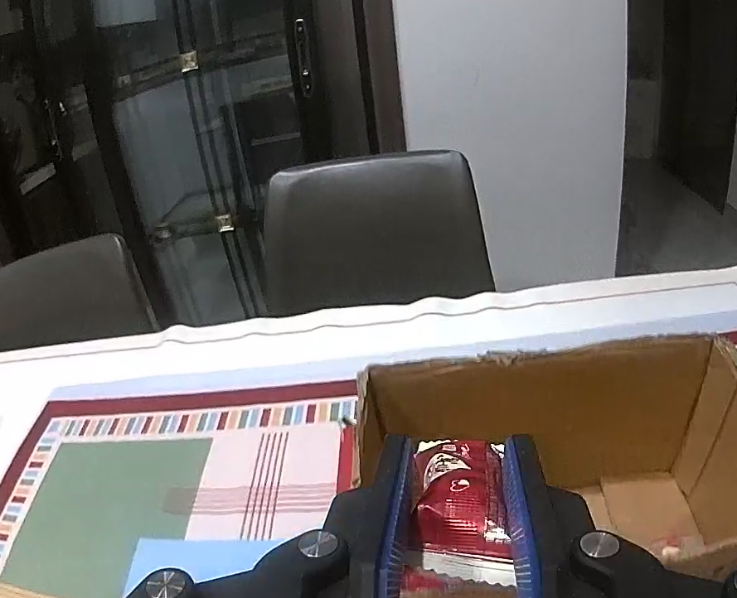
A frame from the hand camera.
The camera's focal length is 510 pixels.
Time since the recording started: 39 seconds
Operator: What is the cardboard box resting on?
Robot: The cardboard box is on the table.
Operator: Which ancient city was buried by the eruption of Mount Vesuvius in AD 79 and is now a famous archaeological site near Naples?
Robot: The city was Pompeii.
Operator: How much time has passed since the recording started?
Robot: 39 seconds
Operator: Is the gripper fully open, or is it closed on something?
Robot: The gripper is closed on a red packet.
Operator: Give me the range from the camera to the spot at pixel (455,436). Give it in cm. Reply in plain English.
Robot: Around 32.4 centimeters.
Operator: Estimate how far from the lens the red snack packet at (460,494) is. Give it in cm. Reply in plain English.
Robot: That's 11.3 centimeters.
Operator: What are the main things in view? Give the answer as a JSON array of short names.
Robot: ["gripper", "red packet", "cardboard box", "table", "patterned table covering", "dark chairs", "wall", "dark glass-paneled doors"]
